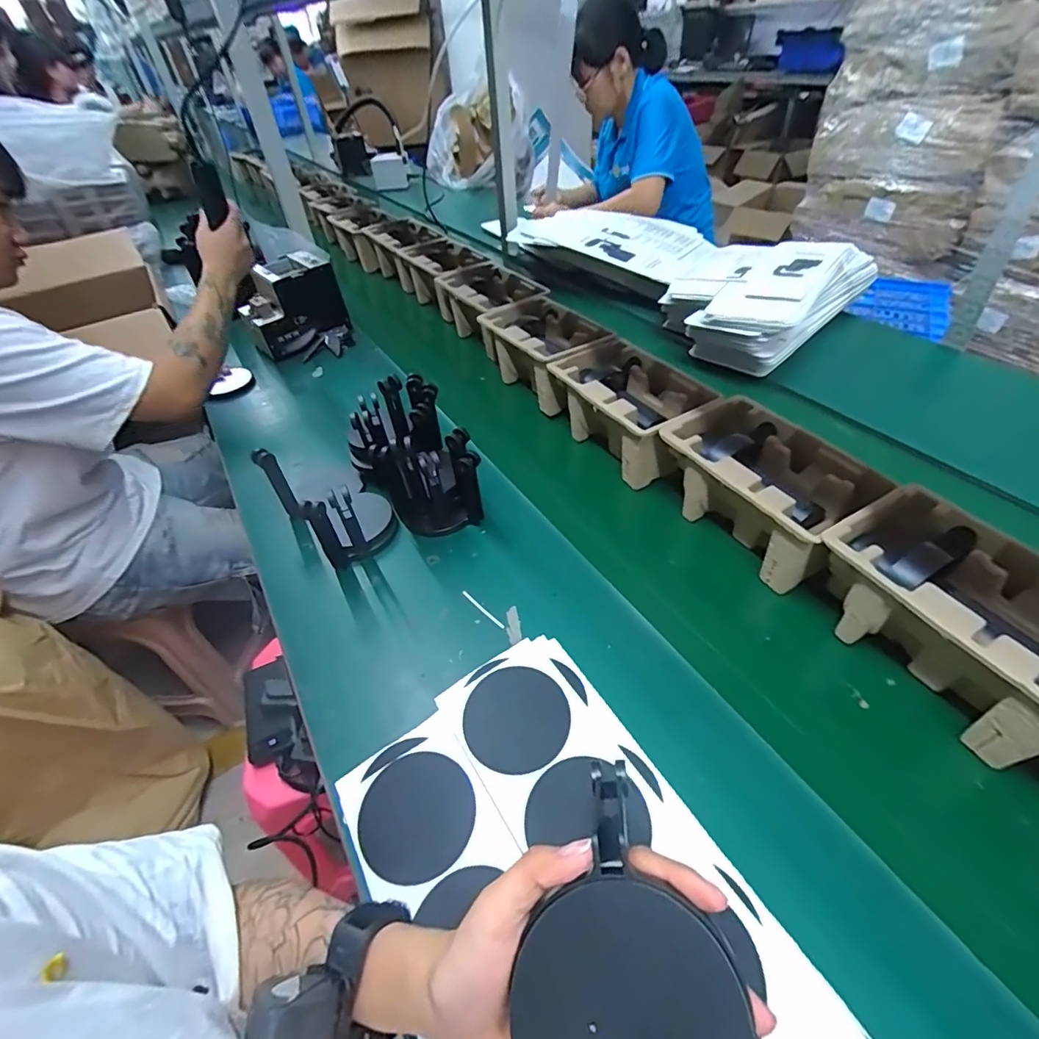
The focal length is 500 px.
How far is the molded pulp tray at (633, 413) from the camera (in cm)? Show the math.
Edge pixels: (549, 366), (718, 396)
True span: about 25.2 cm
Span in the image = sqrt((718 - 549)^2 + (396 - 366)^2) = 172 px
Depth = focal length * true span / span in the image = 500 * 25.2 / 172 = 73.3 cm
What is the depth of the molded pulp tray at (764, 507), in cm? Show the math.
Edge pixels: (663, 427), (826, 562)
True span: about 25.7 cm
Span in the image = sqrt((826 - 663)^2 + (562 - 427)^2) = 212 px
Depth = focal length * true span / span in the image = 500 * 25.7 / 212 = 60.6 cm
